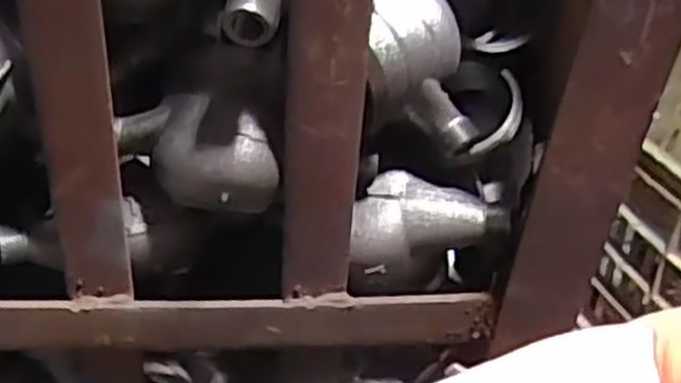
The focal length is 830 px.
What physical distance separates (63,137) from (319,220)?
15.1 cm

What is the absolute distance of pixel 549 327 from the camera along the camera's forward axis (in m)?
0.54

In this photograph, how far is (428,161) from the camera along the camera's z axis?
51.7 cm

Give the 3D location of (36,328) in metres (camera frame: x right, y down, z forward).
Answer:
(-0.189, 0.085, 0.497)

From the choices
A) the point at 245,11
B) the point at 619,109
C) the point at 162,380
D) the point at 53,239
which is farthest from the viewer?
the point at 162,380

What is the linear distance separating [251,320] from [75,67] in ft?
0.62

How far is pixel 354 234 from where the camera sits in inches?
19.63

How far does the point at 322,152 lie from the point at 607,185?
0.501 ft

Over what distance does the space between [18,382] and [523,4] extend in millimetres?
487

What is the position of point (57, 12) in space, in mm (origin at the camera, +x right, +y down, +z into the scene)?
(-139, -88, 400)

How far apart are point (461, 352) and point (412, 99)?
7.07 inches

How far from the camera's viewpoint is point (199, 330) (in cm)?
51.4

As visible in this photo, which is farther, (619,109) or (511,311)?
(511,311)

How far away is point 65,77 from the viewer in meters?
0.42

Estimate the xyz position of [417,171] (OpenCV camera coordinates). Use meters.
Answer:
(0.046, -0.012, 0.515)

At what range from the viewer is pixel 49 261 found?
0.48 meters

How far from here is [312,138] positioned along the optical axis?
0.44 m

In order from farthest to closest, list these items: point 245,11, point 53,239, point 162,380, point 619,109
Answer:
point 162,380 → point 53,239 → point 619,109 → point 245,11

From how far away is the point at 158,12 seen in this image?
17.10 inches

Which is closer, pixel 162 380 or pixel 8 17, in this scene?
pixel 8 17

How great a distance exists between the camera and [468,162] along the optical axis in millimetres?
520

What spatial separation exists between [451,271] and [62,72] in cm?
28.0

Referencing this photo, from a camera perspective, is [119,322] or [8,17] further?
[119,322]
